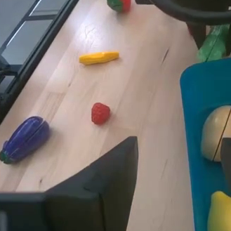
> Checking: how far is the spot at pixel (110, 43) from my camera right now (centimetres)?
38.7 centimetres
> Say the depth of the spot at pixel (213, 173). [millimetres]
211 millimetres
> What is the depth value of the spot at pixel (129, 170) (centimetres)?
8.7 centimetres
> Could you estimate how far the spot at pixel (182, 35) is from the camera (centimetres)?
33.3 centimetres
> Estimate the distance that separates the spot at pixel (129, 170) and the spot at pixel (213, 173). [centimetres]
15.8 centimetres
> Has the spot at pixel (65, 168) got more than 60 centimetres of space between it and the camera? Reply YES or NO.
NO
